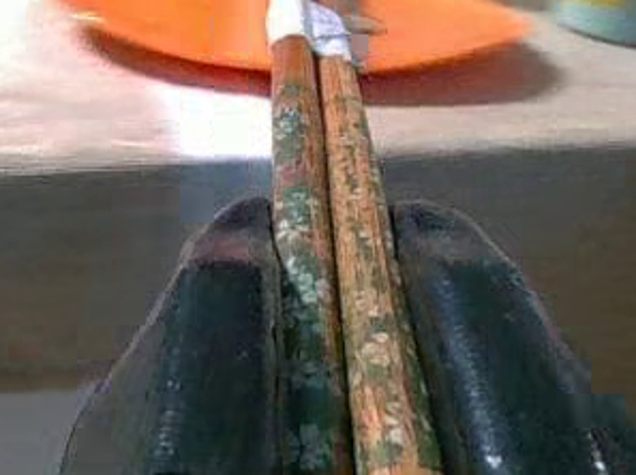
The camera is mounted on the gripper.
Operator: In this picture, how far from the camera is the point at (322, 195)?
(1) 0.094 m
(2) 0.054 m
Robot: 1
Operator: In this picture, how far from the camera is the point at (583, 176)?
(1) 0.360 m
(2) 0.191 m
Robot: 1
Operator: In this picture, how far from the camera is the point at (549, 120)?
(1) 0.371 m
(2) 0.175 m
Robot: 1
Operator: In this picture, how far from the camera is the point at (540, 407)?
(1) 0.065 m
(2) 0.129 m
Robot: 1
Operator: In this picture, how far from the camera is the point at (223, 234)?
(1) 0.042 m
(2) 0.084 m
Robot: 2
